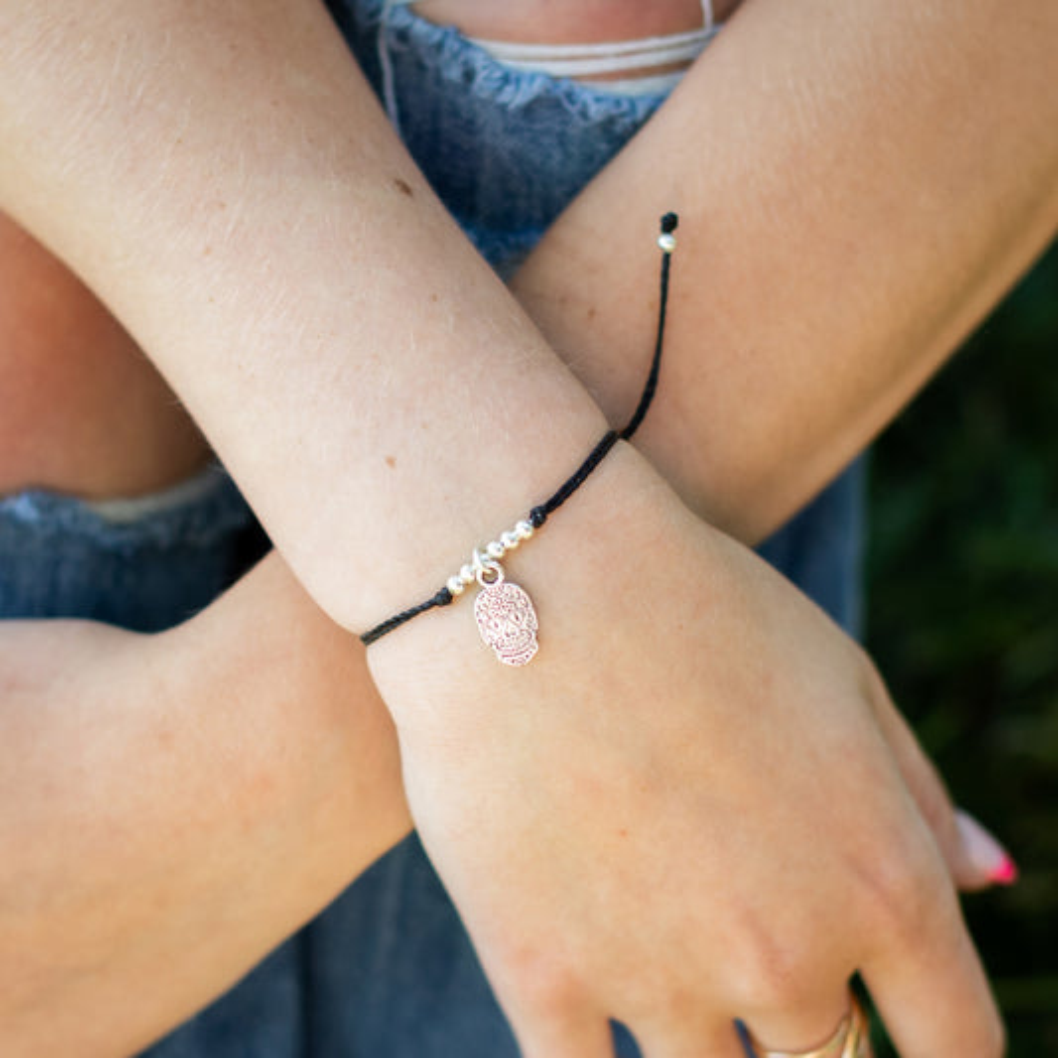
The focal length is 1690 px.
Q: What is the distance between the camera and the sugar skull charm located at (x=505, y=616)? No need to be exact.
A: 263 millimeters
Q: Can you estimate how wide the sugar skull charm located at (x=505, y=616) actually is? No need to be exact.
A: 9 millimeters
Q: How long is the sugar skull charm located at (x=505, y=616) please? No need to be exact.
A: 16 millimeters
